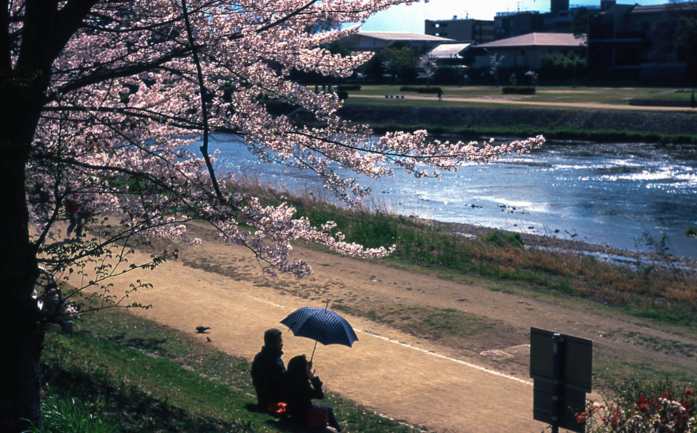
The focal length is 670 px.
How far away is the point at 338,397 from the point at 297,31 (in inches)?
191

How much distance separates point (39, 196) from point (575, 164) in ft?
121

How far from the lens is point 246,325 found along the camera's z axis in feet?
35.9

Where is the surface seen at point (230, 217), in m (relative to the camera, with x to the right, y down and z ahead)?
(-1.17, 0.01, 6.61)

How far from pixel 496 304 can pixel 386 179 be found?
23.7 meters

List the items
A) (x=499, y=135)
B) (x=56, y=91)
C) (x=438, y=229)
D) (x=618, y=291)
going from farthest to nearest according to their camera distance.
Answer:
(x=499, y=135), (x=438, y=229), (x=618, y=291), (x=56, y=91)

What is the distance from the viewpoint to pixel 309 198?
907 inches

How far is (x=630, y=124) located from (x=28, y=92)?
50360 mm

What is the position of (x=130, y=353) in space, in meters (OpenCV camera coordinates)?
(-3.03, 1.91, 9.24)

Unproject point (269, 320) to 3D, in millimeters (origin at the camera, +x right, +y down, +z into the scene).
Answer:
(-1320, 1749, 11188)

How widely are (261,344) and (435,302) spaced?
3851mm

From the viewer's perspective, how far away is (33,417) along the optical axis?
5.31 metres

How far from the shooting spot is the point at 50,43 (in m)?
5.63

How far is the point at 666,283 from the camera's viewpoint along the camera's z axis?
15.3 meters

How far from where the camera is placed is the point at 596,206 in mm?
29156

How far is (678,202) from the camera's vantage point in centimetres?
2931

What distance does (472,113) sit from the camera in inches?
2235

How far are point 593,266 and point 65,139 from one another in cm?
1362

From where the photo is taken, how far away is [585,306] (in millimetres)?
12664

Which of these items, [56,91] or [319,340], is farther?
[319,340]

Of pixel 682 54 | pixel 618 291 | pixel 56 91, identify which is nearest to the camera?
pixel 56 91

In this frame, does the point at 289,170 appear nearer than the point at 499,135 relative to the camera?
Yes
